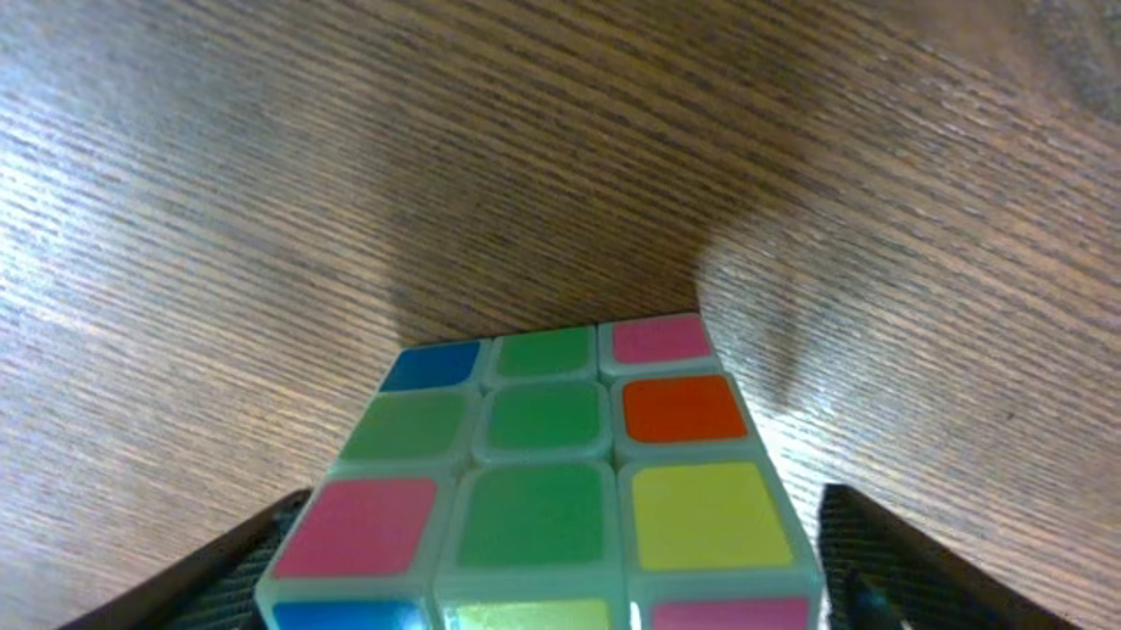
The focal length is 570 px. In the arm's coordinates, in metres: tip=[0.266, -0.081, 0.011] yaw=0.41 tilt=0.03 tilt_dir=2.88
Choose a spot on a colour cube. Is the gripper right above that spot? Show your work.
Colour cube: at (547, 427)
Spot straight below the gripper: (558, 439)
Error right in the picture: about -0.001 m
Error up in the picture: about 0.025 m
Picture right, in the arm's axes = (cos(yaw), sin(yaw)) = (cos(0.41), sin(0.41)) = (0.917, 0.399)
Picture up, in the arm's axes = (-sin(yaw), cos(yaw)) = (-0.399, 0.917)
Move = error right * picture right + error up * picture up = -0.001 * (0.917, 0.399) + 0.025 * (-0.399, 0.917) = (-0.011, 0.023) m
New position = tip + move = (0.266, -0.081) + (-0.011, 0.023) = (0.255, -0.058) m
Distance to move = sqrt((-0.011)^2 + 0.023^2) = 0.025 m
Lined up (within 0.02 m)? 0.025 >= 0.02, so no
